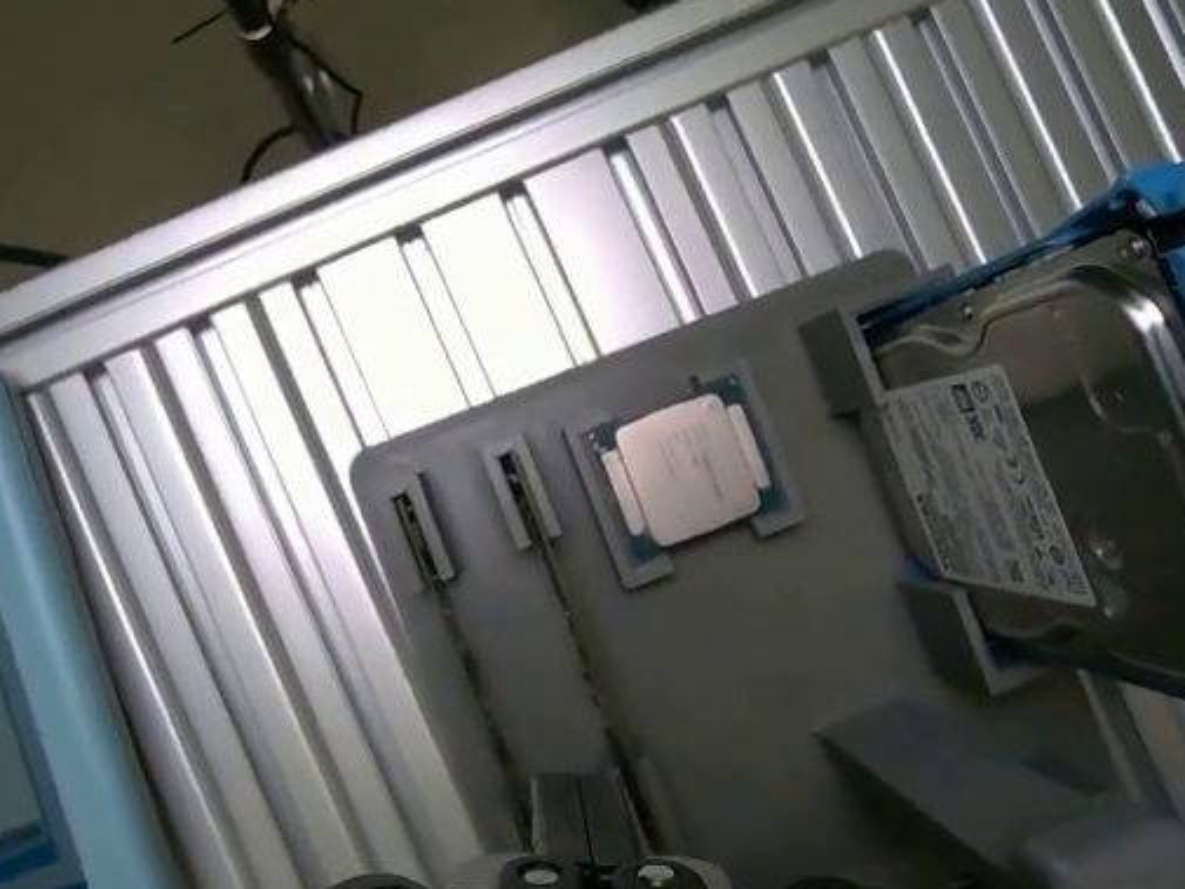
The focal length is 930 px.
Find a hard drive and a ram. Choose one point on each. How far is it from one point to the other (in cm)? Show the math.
Hard drive: at (1047, 467), depth ≈ 21.4 cm
Ram: at (583, 674), depth ≈ 31.0 cm
Difference across the image ≈ 12.3 cm
Depth difference = 31.0 - 21.4 = 9.6 cm
Distance = √(difference across the image² + depth difference²) = √(12.3² + 9.6²) = 15.6 cm
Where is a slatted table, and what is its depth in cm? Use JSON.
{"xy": [461, 280], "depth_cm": 32.5}
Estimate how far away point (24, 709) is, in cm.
28.5
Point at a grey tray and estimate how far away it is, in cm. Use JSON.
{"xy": [742, 679], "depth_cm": 31.1}
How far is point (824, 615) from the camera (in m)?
0.312
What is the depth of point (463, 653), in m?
0.310
